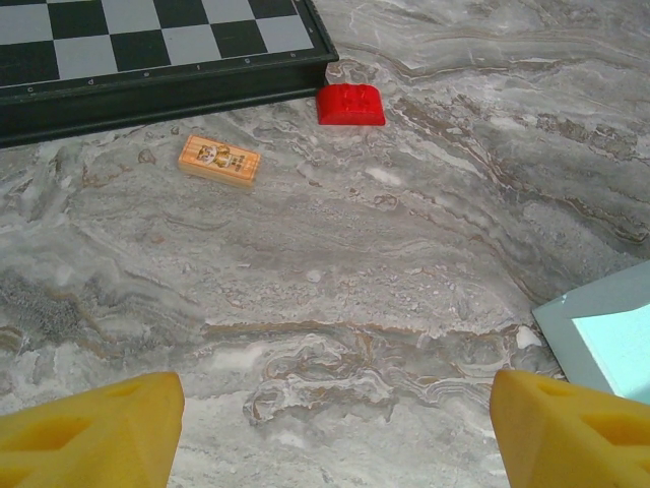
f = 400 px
**Would you say the spot at 606,93 is behind the checkerboard near 153,52, depth-wise, from the camera's view? True or false?**
true

**Measure the checkerboard near 153,52 to the spot at 341,295, straight line. [inches]**
~9.6 inches

**Which is at a greater distance from the camera, the spot at 76,125 or the spot at 282,418?**
the spot at 76,125

